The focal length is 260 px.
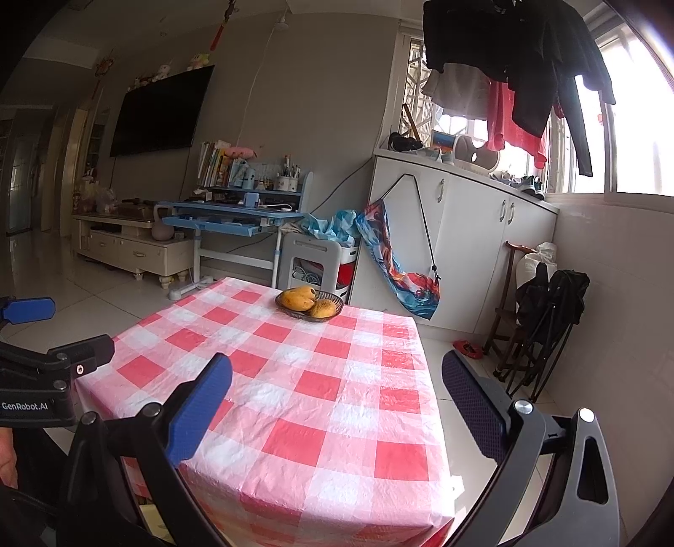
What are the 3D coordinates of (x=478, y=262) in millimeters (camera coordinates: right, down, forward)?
(812, -110, 1330)

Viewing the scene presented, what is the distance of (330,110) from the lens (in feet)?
4.637

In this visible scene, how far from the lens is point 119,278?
1.455m

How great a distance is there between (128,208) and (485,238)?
251.7 centimetres

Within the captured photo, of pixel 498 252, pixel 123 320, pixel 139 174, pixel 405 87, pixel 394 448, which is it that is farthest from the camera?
pixel 139 174

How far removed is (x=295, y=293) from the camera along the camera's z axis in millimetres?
559

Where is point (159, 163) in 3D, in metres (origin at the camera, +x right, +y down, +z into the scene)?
(-1.495, -0.995, 1.639)

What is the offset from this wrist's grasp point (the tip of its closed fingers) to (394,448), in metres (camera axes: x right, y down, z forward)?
(0.064, 0.149, 0.111)

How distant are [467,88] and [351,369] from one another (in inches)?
64.56

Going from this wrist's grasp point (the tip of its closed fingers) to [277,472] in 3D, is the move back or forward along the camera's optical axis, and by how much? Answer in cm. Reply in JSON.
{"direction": "forward", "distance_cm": 6.2}

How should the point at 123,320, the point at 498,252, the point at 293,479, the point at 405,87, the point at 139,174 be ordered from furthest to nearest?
the point at 139,174
the point at 405,87
the point at 498,252
the point at 123,320
the point at 293,479

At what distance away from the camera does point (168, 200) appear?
170.0cm

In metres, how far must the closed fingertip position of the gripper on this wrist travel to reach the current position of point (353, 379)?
0.261

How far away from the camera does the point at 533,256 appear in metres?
1.142

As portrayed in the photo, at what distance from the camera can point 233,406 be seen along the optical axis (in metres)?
0.267

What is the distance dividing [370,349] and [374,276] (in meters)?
0.980

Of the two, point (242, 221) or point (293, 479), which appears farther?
point (242, 221)

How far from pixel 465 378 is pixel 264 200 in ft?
5.374

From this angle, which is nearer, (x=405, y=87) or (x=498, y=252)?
(x=498, y=252)

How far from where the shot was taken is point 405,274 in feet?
4.402

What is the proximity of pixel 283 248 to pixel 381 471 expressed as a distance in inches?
53.06

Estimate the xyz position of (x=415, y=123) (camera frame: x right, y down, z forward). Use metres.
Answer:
(0.571, -1.152, 1.571)

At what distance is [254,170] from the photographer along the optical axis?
154.3 cm

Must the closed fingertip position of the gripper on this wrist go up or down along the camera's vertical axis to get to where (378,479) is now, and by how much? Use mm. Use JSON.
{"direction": "down", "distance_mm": 156}

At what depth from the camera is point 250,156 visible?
1532 mm

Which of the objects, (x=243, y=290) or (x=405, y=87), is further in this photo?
(x=405, y=87)

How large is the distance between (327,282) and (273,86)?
1.424 m
